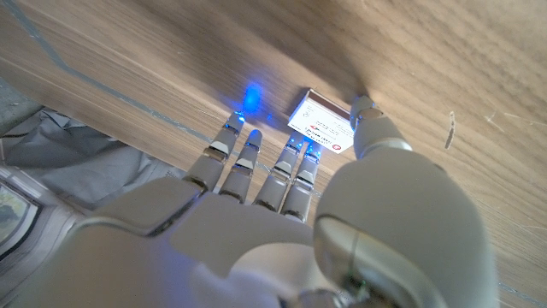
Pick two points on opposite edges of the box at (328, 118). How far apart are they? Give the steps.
Physical span ≈ 3.5 cm
Edges: (315, 141), (337, 105)
Span in pixels = √((337 − 315)² + (141 − 105)²) = 42 px
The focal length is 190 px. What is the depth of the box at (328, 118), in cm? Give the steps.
Distance = focal length × physical span ÷ span in pixels = 190 × 3.5 ÷ 42 = 15.8 cm
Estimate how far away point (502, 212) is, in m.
0.18
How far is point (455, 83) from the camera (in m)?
0.10
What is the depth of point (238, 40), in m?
0.13
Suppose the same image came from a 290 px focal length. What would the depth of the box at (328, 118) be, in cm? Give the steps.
Distance = focal length × physical span ÷ span in pixels = 290 × 3.5 ÷ 42 = 24.2 cm
